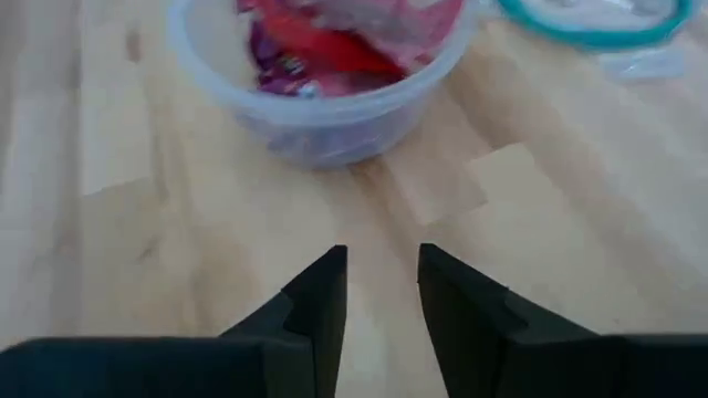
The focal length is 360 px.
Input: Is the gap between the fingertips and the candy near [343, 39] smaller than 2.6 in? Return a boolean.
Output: False
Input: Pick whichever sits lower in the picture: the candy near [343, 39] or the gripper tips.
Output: The gripper tips
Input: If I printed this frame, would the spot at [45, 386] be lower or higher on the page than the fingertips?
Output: Lower
